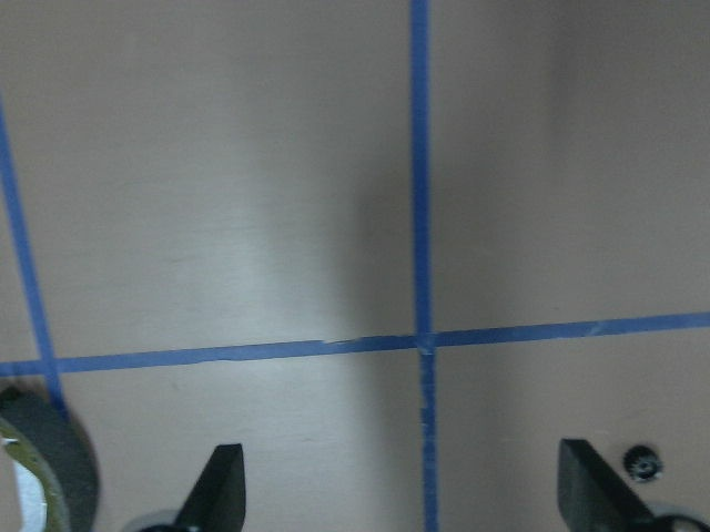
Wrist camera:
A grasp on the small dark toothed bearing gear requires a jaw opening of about 0.9 inches.
